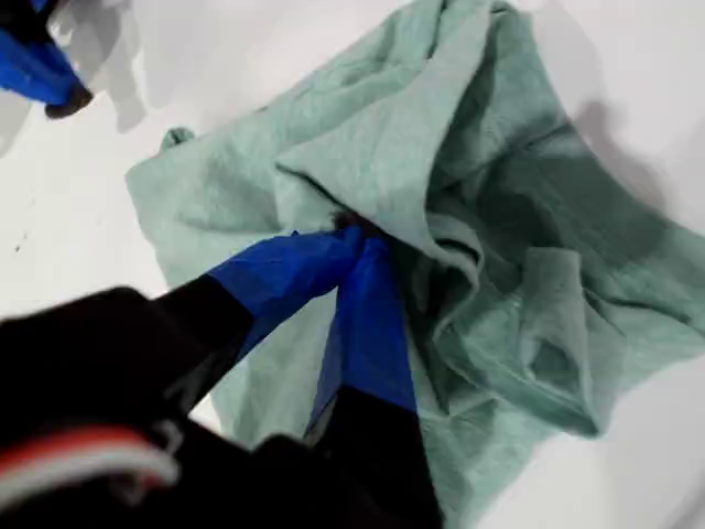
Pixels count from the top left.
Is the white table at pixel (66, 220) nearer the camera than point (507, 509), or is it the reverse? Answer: point (507, 509)
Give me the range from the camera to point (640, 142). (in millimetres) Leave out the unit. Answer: 179
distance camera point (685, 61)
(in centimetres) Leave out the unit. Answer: 17.6
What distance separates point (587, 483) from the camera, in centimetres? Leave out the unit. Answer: 17.5
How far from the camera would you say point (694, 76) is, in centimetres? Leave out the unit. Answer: 17.4
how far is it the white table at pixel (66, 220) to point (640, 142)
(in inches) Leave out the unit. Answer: 10.7
